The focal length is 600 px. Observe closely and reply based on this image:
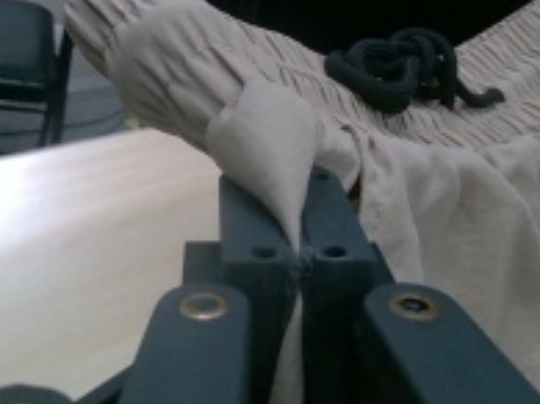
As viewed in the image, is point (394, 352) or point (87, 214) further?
point (87, 214)

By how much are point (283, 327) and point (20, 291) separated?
1.082 ft

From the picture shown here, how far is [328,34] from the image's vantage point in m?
1.427

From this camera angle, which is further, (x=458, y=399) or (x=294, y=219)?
(x=294, y=219)

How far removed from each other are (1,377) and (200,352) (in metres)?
0.301

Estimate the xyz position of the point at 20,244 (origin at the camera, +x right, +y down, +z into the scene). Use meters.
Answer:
(-0.171, 0.030, 0.399)

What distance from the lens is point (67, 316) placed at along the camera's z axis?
0.366 m

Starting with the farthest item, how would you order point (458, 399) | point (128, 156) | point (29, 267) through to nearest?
point (128, 156)
point (29, 267)
point (458, 399)

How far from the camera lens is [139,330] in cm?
37.8

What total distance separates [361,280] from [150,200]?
41.7cm

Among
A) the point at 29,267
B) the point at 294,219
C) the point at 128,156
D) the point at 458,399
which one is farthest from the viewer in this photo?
the point at 128,156

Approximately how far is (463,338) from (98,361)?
316mm

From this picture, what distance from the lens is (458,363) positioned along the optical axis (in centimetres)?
6.5

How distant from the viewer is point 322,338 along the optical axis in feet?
0.274

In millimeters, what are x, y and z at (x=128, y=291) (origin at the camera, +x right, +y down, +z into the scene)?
(-96, 60, 399)

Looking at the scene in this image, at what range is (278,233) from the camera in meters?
0.088

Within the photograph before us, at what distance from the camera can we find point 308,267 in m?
0.082

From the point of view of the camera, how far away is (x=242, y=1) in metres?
1.507

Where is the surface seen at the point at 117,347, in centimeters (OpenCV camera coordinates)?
(-9.3, 8.8, 36.2)

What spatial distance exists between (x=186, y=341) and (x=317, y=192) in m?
0.042

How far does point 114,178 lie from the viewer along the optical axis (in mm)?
494

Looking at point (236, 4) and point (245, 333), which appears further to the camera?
point (236, 4)
